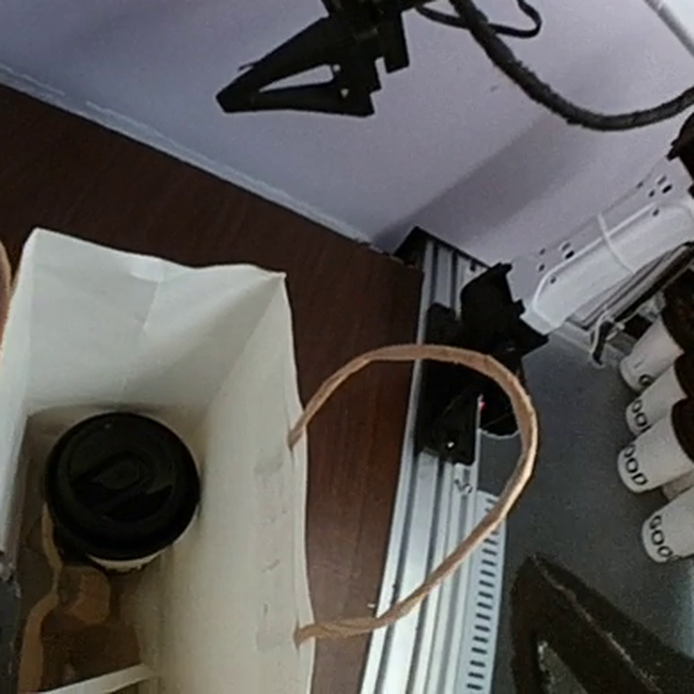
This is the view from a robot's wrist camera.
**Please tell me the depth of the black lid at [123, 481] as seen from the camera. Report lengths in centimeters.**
Roughly 31.2 cm.

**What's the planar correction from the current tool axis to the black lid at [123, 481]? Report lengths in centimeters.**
Left by 7.8 cm, down by 14.0 cm.

